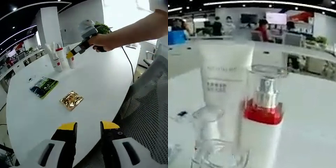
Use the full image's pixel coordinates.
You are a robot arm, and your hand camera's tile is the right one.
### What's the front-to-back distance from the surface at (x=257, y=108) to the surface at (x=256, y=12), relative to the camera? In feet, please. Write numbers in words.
eighteen feet

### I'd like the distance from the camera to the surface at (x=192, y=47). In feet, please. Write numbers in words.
eight feet

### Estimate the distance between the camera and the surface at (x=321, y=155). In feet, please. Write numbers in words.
one foot

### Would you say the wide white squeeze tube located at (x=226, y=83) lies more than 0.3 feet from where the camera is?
yes

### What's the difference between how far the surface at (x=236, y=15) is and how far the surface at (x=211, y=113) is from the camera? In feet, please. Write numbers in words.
eighteen feet

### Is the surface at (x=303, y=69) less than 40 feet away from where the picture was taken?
yes

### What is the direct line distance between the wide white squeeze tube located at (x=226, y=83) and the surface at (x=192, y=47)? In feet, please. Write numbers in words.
nine feet

